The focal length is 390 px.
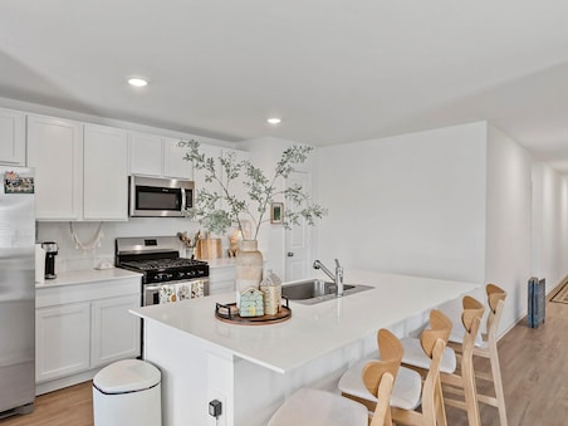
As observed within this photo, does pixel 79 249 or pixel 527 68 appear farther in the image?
pixel 79 249

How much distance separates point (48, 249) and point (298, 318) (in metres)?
2.45

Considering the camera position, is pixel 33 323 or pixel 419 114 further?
pixel 419 114

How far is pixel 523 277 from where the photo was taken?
18.8 feet

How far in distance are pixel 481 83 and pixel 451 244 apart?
74.6 inches

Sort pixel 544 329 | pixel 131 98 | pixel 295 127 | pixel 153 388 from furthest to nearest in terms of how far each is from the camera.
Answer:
pixel 544 329 → pixel 295 127 → pixel 131 98 → pixel 153 388

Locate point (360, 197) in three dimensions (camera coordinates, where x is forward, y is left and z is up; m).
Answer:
(5.15, -0.97, 0.19)

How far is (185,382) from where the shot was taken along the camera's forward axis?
73.7 inches

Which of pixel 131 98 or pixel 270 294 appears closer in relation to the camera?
pixel 270 294

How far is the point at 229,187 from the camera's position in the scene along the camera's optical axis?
5.00 meters

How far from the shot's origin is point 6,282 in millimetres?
2611

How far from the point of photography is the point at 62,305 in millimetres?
3074

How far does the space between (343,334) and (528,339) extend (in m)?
4.00

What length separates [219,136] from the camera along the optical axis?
4.83 meters

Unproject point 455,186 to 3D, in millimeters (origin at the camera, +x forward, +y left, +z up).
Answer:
(4326, -1819, 281)

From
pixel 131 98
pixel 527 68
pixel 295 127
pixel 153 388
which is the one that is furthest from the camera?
pixel 295 127

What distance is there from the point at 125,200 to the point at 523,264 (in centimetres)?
535

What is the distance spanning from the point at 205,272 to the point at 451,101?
2778 millimetres

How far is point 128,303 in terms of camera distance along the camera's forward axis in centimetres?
349

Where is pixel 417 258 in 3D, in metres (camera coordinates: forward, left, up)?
(4.59, -1.51, -0.52)

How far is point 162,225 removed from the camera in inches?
174

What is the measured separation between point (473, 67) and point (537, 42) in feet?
1.38

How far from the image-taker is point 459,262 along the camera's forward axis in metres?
4.28
